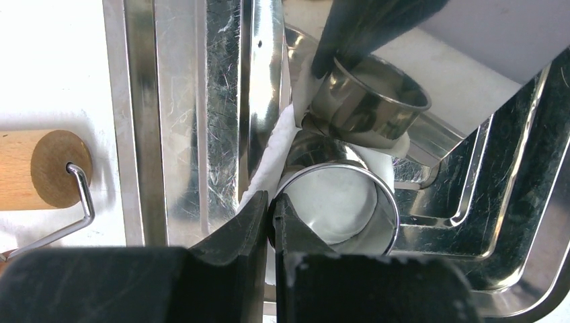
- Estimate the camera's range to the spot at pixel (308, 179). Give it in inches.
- It's 6.3 inches away.
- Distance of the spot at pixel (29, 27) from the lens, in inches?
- The depth is 5.7 inches.
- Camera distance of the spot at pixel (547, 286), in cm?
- It's 17.9 centimetres away.
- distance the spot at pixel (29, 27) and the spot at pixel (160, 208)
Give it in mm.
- approx 113 millimetres
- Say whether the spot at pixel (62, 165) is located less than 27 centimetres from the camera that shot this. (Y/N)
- Y
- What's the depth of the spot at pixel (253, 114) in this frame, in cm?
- Roughly 15.5 centimetres.
